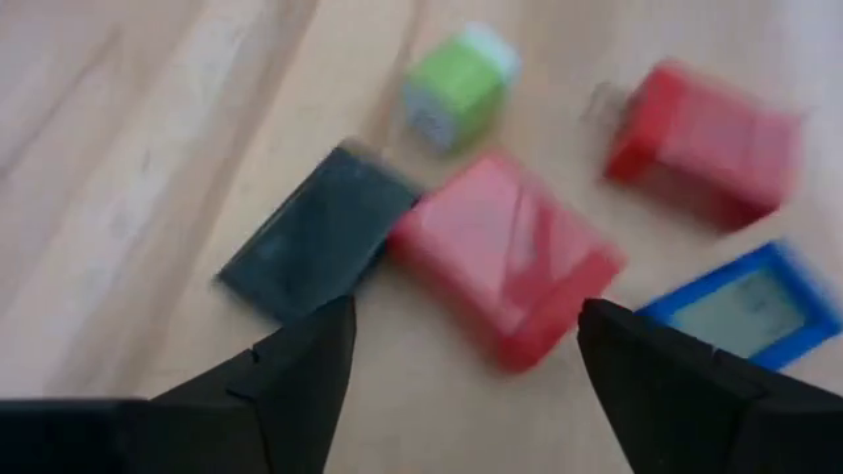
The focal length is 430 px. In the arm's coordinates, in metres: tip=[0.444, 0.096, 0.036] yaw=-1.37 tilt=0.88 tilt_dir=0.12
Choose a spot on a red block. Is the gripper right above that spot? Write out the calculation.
Red block: pixel (507, 257)
Going straight down, the gripper lands at: (447, 345)
Offset right in the image ≈ 0.014 m
Offset up in the image ≈ 0.018 m
Image right, in the arm's axes = (cos(yaw), sin(yaw)) = (cos(-1.37), sin(-1.37)) = (0.199, -0.980)
Image up, in the arm's axes = (-sin(yaw), cos(yaw)) = (0.980, 0.199)
Move = offset right × image right + offset up × image up = 0.014 × (0.199, -0.980) + 0.018 × (0.980, 0.199) = (0.020, -0.010) m
Goal = tip + move = (0.444, 0.096) + (0.020, -0.010) = (0.464, 0.086) m
Distance to move = √(0.020² + (-0.010)²) = 0.022 m
Lined up (within 0.02 m)? 0.022 ≥ 0.02, so no
